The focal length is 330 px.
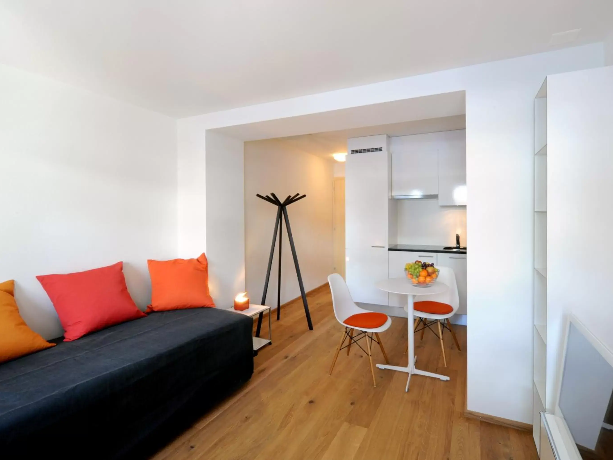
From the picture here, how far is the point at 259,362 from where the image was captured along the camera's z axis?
3157mm

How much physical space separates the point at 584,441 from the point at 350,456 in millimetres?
1145

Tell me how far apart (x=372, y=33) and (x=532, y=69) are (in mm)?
1116

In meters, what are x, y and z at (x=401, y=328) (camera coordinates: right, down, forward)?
(1.18, 1.22, 4.15)

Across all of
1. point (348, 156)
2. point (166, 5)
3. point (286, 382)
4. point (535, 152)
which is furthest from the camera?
point (348, 156)

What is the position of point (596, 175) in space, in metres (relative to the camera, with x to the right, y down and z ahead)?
(1.44, -0.27, 1.70)

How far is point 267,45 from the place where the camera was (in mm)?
1992

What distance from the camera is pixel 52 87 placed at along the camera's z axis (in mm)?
2433

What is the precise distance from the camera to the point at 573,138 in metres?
1.75

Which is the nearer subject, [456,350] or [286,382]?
[286,382]

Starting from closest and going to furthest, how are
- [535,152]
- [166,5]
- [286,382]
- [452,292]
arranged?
[166,5]
[535,152]
[286,382]
[452,292]

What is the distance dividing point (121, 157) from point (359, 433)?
116 inches

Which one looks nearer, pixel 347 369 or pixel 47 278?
pixel 47 278

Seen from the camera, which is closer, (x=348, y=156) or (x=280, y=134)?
(x=280, y=134)

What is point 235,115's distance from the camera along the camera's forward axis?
3.20 metres

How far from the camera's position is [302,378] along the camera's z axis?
286 cm

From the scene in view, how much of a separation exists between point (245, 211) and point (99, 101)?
1.95 meters

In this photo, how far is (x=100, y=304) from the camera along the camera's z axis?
236 centimetres

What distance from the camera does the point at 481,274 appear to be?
2.30 meters

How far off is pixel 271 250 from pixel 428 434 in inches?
93.9

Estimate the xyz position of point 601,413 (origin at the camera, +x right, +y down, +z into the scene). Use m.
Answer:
(1.11, 0.69, 1.28)

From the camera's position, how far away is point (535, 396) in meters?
2.12

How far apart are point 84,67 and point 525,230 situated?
317cm
